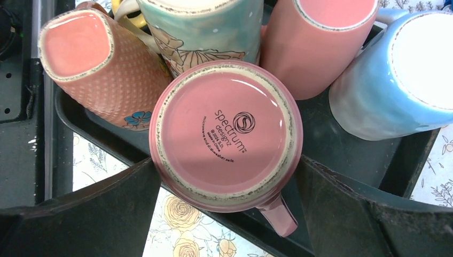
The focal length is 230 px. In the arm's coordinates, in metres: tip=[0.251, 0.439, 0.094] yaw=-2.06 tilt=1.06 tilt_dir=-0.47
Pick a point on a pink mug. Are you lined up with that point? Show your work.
Pink mug: at (101, 64)
Where the gripper would land if it went straight down: (227, 159)
Gap right in the picture ≈ -0.079 m
Gap up in the picture ≈ 0.060 m
Picture right, in the arm's axes = (cos(yaw), sin(yaw)) = (cos(-2.06), sin(-2.06)) = (-0.470, -0.883)
Picture up, in the arm's axes = (-sin(yaw), cos(yaw)) = (0.883, -0.470)
Move = gap right × picture right + gap up × picture up = -0.079 × (-0.470, -0.883) + 0.060 × (0.883, -0.470) = (0.090, 0.042) m
New position = tip + move = (0.251, 0.439) + (0.090, 0.042) = (0.341, 0.481) m
Distance to move = √(0.090² + 0.042²) = 0.099 m
Lined up (within 0.02 m)? 0.099 ≥ 0.02, so no
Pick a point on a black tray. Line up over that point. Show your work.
Black tray: at (382, 163)
Where the gripper would land if it went straight down: (227, 159)
Gap right in the picture ≈ 0.151 m
Gap up in the picture ≈ -0.001 m
Picture right, in the arm's axes = (cos(yaw), sin(yaw)) = (cos(-2.06), sin(-2.06)) = (-0.470, -0.883)
Picture up, in the arm's axes = (-sin(yaw), cos(yaw)) = (0.883, -0.470)
Move = gap right × picture right + gap up × picture up = 0.151 × (-0.470, -0.883) + (-0.001) × (0.883, -0.470) = (-0.072, -0.133) m
New position = tip + move = (0.251, 0.439) + (-0.072, -0.133) = (0.179, 0.306) m
Distance to move = √((-0.072)² + (-0.133)²) = 0.151 m
Already lined up (within 0.02 m)? 0.151 ≥ 0.02, so no
